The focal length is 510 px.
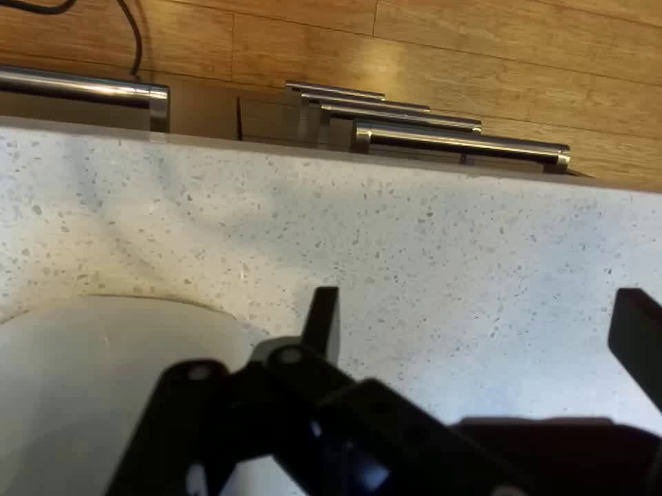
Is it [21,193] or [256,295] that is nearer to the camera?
[21,193]

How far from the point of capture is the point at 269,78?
109.3cm

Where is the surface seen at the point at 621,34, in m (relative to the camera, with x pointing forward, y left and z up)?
(1.165, -0.701, 0.516)

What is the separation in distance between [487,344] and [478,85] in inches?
37.97

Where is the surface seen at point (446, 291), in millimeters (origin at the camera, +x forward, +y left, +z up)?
(316, -74, -27)

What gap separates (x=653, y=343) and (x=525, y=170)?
0.848ft

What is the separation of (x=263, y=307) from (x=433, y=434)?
225mm

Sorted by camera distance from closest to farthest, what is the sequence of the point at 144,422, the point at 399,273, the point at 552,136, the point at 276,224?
the point at 144,422
the point at 276,224
the point at 399,273
the point at 552,136

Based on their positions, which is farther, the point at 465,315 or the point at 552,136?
the point at 552,136

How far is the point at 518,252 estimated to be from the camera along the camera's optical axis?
1.034ft

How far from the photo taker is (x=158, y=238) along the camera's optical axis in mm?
274

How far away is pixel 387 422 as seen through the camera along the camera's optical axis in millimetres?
85

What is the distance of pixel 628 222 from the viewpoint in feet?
1.055

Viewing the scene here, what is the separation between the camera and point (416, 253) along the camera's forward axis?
0.993 feet

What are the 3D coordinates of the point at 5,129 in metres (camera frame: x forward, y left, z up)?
(0.244, 0.146, 0.053)

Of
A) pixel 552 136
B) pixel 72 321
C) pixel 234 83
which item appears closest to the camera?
pixel 72 321

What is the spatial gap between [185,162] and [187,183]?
11mm

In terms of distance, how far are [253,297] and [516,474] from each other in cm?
23.6

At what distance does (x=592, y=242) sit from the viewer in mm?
322

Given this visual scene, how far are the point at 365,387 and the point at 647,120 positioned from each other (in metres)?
1.470

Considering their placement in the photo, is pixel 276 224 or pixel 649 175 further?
pixel 649 175

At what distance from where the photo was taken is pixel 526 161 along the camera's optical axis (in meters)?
0.376

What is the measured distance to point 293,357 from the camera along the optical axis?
0.115 meters
